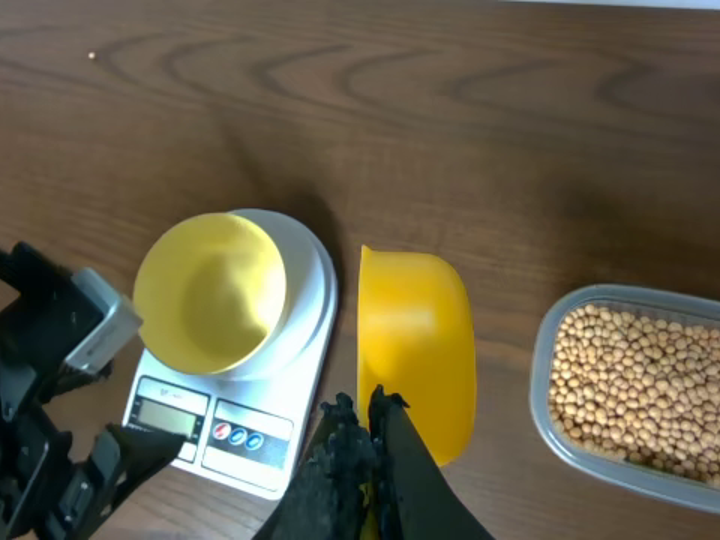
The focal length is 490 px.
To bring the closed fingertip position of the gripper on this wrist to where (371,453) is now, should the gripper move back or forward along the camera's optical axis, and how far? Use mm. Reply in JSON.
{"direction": "back", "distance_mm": 18}

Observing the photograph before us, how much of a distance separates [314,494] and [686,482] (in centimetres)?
30.8

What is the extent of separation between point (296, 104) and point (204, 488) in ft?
1.177

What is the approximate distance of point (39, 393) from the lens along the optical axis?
0.244 m

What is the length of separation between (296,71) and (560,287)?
0.328 meters

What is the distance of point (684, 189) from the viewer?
1.304 feet

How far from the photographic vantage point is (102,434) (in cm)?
25.1

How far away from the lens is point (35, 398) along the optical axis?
0.243m

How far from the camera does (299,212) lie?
447mm

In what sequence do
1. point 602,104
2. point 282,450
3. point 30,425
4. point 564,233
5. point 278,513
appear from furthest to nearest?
point 602,104, point 564,233, point 282,450, point 30,425, point 278,513

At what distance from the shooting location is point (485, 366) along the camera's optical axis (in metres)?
0.384

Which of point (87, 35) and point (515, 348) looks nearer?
point (515, 348)

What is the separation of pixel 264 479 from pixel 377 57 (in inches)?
15.61

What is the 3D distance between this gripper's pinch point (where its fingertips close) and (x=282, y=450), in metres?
0.301

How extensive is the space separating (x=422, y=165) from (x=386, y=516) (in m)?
0.401

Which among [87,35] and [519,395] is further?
[87,35]

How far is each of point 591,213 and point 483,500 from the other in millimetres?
242

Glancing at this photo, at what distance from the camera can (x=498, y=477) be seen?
0.360 m

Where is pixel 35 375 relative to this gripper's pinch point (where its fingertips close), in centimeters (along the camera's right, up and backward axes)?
(-16.0, -1.9, -14.4)

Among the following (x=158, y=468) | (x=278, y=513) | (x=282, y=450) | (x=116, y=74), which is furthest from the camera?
(x=116, y=74)

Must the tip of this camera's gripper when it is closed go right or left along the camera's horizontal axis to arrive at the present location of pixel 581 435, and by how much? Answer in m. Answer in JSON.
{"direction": "right", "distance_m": 0.141}

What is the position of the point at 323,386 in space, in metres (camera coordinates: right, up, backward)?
(-0.030, -0.095, -0.399)

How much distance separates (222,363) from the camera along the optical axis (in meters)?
0.353

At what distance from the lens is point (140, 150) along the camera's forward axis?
49.7 cm

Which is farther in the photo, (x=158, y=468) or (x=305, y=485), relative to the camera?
(x=158, y=468)

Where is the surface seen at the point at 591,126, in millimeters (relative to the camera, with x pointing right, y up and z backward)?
(202, 125, -425)

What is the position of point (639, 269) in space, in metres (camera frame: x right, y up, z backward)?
(0.220, 0.001, -0.386)
